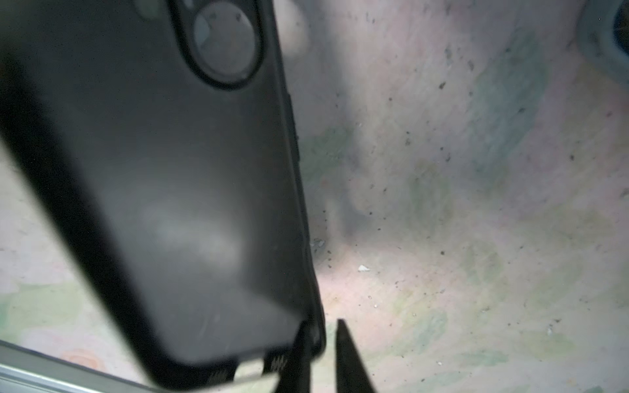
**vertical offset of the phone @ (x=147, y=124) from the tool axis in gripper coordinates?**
2.9 in up

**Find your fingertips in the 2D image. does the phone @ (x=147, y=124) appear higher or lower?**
higher

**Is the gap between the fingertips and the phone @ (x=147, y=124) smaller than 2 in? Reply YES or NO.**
NO

